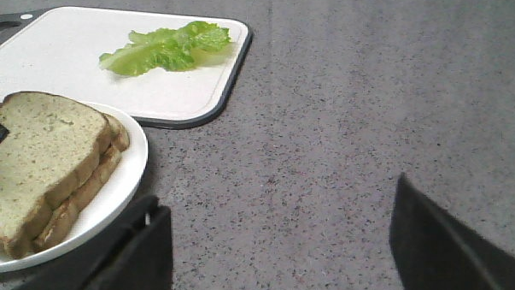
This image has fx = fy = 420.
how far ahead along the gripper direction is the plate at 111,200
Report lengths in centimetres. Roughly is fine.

about 19 cm

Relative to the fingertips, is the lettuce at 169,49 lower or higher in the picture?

higher

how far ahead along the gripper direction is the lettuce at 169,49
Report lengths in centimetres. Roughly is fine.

about 40 cm

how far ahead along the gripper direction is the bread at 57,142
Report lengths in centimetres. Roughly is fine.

about 21 cm

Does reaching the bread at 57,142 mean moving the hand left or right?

left

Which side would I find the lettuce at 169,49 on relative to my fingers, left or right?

left

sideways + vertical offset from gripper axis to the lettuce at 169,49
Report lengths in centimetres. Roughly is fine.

left by 13 cm / down by 4 cm

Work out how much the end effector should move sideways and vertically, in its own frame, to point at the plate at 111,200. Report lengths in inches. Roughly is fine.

left by 5 in / down by 4 in

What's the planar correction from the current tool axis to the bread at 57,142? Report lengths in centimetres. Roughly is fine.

left by 18 cm / down by 8 cm

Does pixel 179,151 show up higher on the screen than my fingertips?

yes

